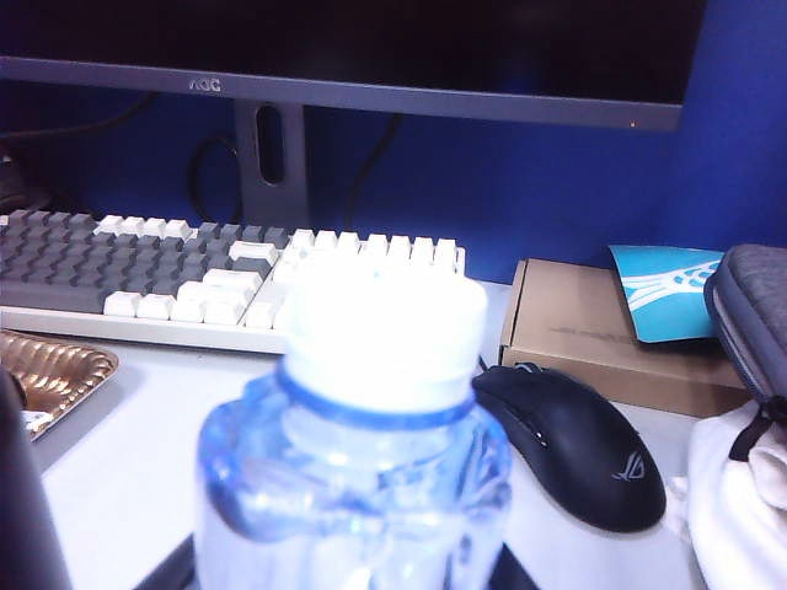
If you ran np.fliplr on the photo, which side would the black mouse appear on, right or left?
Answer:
left
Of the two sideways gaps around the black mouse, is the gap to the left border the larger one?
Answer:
yes
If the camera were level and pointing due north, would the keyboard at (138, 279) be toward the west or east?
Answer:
west
